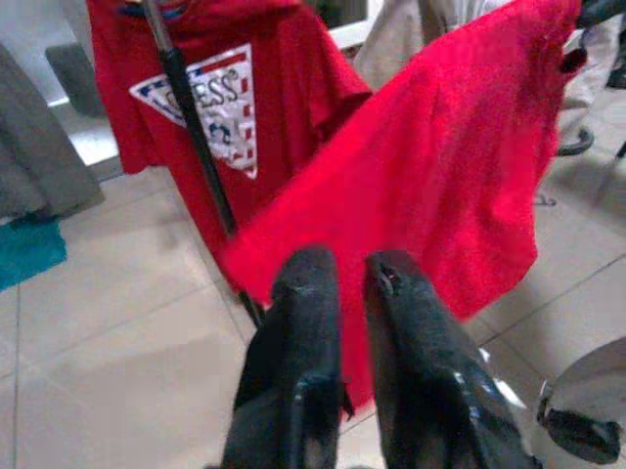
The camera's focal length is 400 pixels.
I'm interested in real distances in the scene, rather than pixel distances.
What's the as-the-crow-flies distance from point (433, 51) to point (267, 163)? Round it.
about 50 cm
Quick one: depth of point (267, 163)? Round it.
about 67 cm
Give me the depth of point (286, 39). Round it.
about 50 cm
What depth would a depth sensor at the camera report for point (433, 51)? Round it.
about 19 cm
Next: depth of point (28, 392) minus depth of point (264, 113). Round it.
about 36 cm
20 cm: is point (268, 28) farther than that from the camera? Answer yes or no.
yes
